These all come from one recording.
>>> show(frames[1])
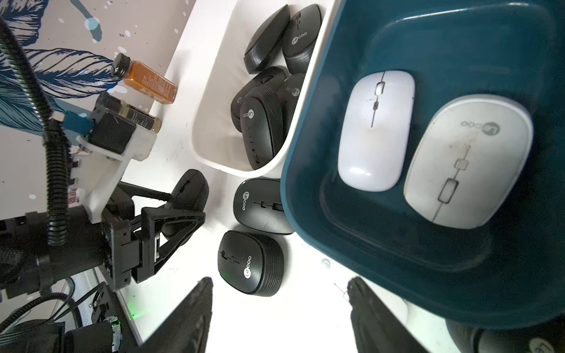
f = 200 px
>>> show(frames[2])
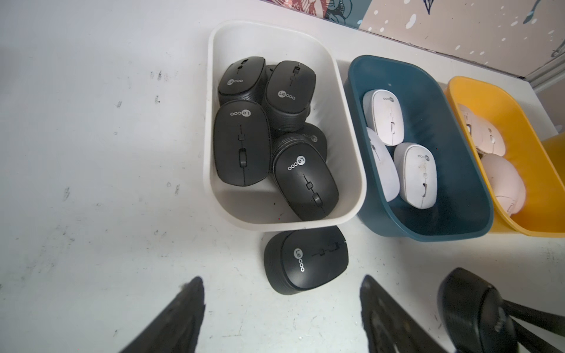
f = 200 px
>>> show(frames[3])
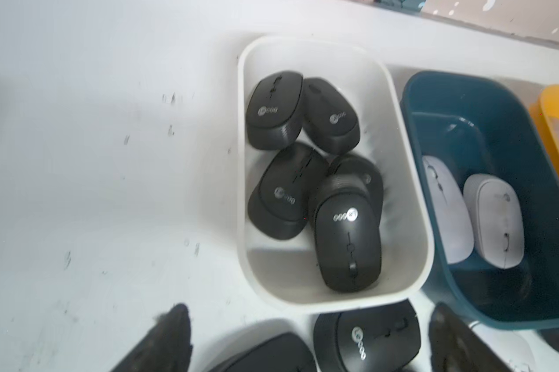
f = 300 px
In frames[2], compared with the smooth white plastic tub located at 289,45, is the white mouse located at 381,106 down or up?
down

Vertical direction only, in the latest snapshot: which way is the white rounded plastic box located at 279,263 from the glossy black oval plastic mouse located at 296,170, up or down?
down

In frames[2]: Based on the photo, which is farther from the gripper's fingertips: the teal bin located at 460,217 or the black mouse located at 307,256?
teal bin

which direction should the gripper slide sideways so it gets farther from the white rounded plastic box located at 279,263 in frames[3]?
right

